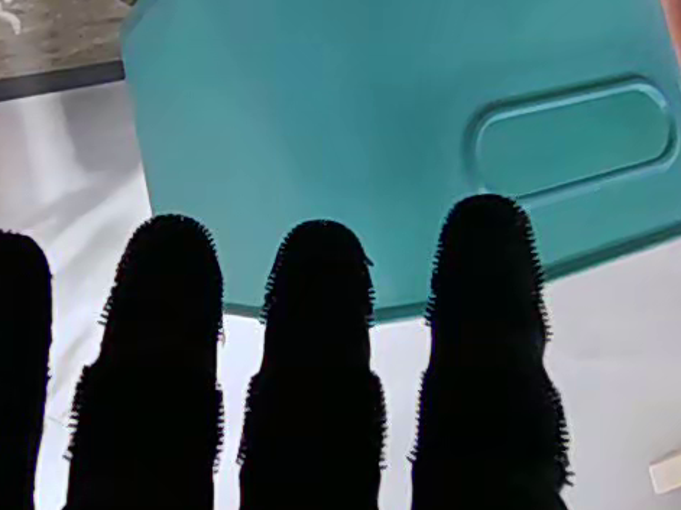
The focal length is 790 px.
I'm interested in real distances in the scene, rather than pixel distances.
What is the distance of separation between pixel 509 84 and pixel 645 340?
1.798ft

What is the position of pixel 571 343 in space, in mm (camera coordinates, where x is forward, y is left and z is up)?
(695, -198, -75)

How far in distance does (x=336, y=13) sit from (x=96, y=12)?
0.197 metres

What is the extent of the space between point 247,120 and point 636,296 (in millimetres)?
547

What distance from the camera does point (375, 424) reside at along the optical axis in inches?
4.12

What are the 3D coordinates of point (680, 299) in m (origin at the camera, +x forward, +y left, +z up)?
(0.734, -0.306, -0.040)

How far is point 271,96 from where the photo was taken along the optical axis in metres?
0.247

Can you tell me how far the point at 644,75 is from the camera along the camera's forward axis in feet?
0.846

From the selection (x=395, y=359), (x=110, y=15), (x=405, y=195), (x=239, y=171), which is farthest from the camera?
(x=395, y=359)

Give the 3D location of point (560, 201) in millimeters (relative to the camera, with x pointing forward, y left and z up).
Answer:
(237, -64, 16)

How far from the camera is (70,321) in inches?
22.11

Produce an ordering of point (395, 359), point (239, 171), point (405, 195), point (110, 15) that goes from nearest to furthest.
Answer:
point (405, 195) → point (239, 171) → point (110, 15) → point (395, 359)

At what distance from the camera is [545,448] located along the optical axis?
100 millimetres

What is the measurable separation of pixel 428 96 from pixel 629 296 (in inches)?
21.59

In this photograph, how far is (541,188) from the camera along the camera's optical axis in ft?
0.769

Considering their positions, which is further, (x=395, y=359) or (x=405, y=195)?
(x=395, y=359)

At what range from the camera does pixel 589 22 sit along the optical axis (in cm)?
25.1

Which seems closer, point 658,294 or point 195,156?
point 195,156

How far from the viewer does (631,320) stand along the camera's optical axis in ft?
2.347

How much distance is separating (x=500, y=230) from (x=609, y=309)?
63.3 cm

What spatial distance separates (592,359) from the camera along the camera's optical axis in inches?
27.56

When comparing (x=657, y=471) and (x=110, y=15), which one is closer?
(x=110, y=15)

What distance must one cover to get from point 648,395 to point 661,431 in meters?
0.034
